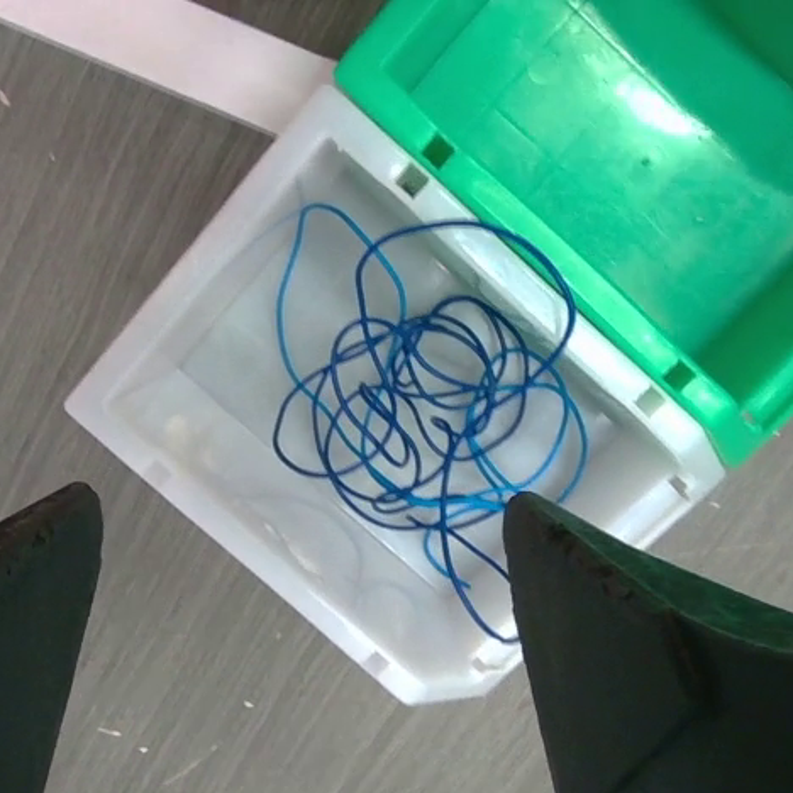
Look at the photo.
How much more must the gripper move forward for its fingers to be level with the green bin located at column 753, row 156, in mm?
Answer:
147 millimetres.
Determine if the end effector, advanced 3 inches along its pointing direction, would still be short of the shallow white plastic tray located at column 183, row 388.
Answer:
Yep.
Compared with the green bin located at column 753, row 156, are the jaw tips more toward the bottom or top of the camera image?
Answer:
Bottom.
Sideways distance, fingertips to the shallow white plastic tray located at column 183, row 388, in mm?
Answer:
45 millimetres to the left.
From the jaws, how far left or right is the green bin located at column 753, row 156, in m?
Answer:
0.156 metres to the right.
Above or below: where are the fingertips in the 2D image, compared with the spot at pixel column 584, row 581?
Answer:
Above.
